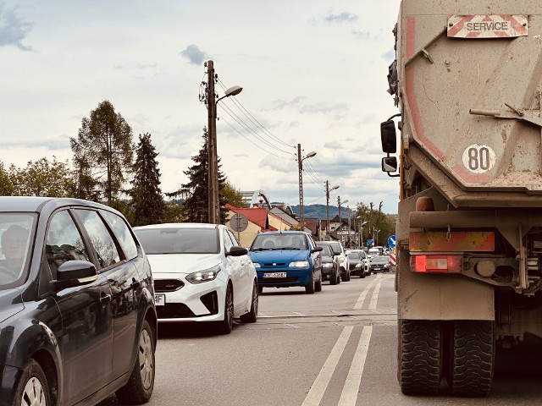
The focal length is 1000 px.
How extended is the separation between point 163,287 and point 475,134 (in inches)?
257

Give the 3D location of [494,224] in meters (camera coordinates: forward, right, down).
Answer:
(7.29, 1.64, 0.16)

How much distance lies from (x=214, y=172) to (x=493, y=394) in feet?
83.8

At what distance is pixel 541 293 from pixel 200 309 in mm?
6019

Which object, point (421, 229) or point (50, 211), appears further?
point (421, 229)

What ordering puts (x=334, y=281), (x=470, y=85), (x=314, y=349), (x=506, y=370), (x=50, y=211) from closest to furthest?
(x=50, y=211)
(x=470, y=85)
(x=506, y=370)
(x=314, y=349)
(x=334, y=281)

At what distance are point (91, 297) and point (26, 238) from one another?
2.02ft

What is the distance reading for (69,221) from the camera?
6.46m

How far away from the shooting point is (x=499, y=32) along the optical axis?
7.50 metres

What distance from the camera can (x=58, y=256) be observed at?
593 cm

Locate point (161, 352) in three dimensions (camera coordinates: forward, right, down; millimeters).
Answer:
(11320, -1244, 1695)

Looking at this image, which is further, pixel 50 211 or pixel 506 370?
pixel 506 370

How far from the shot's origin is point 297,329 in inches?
559

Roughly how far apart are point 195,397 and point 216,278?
5.14 metres

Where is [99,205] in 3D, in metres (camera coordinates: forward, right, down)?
(7.35, -1.26, 0.02)

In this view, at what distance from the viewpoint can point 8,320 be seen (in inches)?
192

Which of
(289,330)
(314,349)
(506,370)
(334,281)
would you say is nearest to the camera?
(506,370)

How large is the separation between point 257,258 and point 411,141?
681 inches

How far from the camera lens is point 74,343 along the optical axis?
5695 millimetres

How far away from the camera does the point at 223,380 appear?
8977mm

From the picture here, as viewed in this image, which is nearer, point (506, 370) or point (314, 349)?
point (506, 370)

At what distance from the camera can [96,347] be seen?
6.17 metres

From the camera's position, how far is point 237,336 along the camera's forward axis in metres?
13.3
